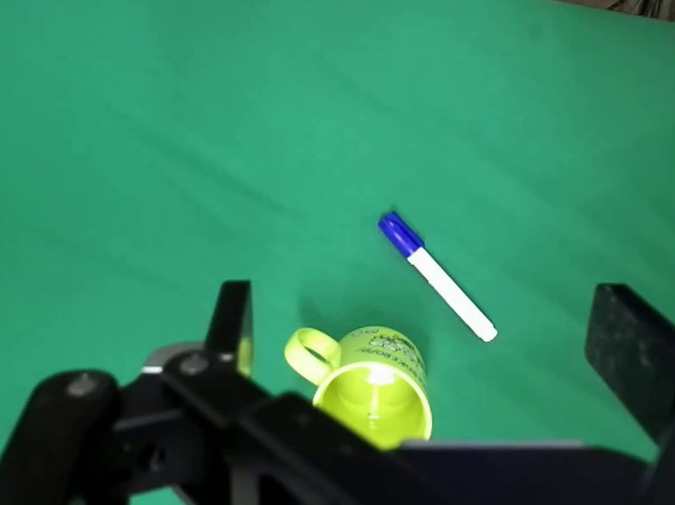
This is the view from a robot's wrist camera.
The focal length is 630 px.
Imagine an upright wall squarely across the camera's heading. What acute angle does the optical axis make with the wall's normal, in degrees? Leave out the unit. 78
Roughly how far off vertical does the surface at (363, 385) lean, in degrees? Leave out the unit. 83
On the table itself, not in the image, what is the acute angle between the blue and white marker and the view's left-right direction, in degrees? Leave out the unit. 48
